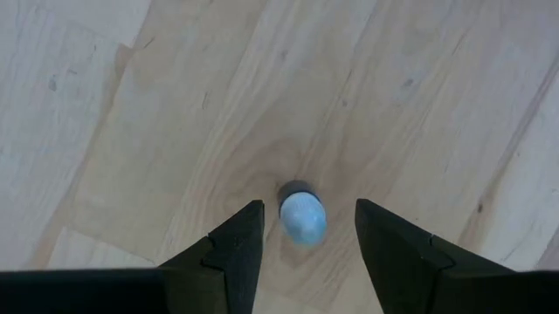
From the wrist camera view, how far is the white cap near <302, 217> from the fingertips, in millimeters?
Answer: 4 millimeters
